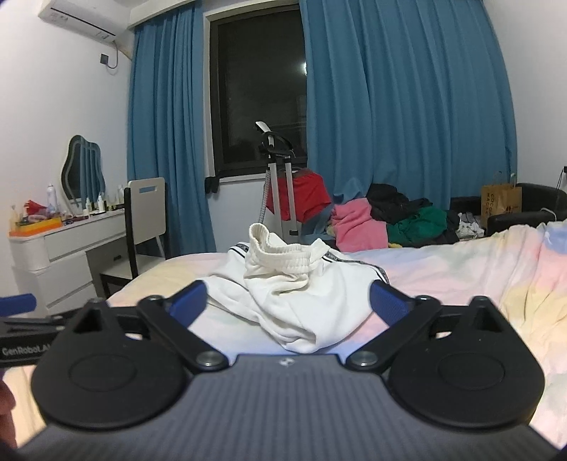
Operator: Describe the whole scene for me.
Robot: This is a bedroom with a white garment lying on a pastel bed, and black gripper parts in the foreground. Behind the bed are blue curtains around a dark window, with a pile of colorful clothes below. A white dressing table with a mirror and a chair stand on the left.
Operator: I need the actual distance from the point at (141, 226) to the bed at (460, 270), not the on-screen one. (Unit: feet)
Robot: 4.8
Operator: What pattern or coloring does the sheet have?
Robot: It has soft, blended patches of pastel colors such as pink, yellow and blue.
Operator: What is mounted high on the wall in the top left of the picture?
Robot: An air conditioner
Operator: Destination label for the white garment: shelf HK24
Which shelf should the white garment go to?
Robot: Shelf HK24
